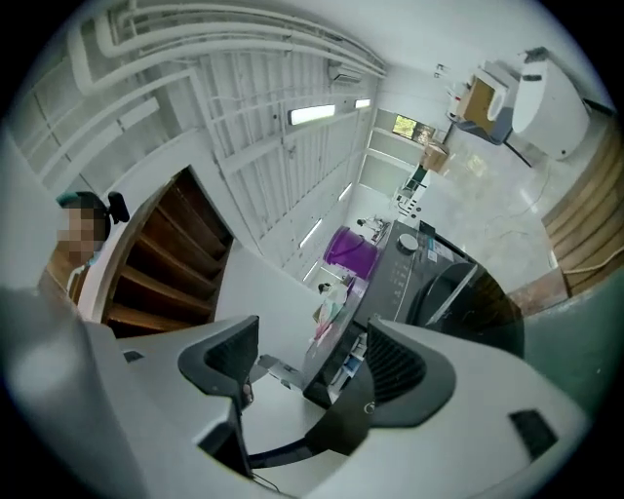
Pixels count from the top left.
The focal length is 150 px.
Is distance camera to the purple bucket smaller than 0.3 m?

No.

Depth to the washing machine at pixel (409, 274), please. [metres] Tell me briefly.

The washing machine at pixel (409, 274) has a depth from the camera of 0.36 m.

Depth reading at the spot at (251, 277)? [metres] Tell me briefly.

The camera sees the spot at (251, 277) at a depth of 1.84 m.

